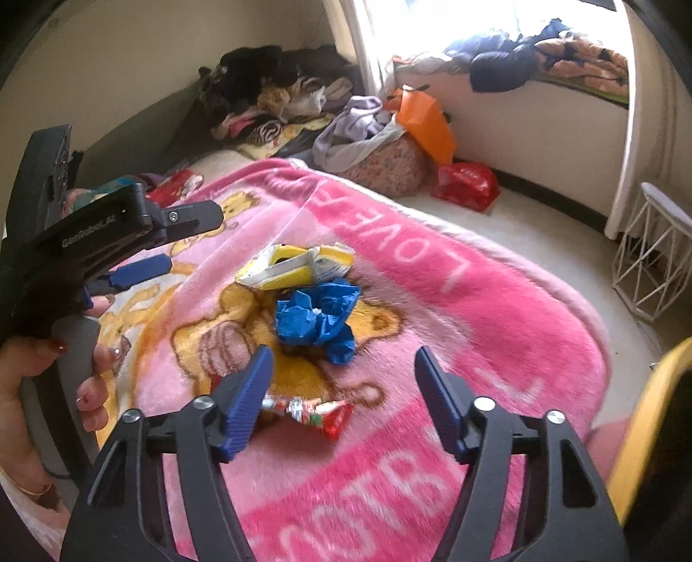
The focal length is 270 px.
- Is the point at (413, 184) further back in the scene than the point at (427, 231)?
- Yes.
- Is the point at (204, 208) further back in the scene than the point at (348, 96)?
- No.
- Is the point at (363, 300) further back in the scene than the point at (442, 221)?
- No.
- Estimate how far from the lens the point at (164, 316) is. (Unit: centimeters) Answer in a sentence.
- The camera is 25.2 cm from the point at (164, 316).
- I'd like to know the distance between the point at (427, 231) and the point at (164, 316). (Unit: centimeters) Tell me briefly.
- roughly 31.6 cm
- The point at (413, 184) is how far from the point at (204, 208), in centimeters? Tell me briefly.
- Just about 138.8 cm.
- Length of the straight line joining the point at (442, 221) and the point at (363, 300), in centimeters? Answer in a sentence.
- I get 14.4 cm.
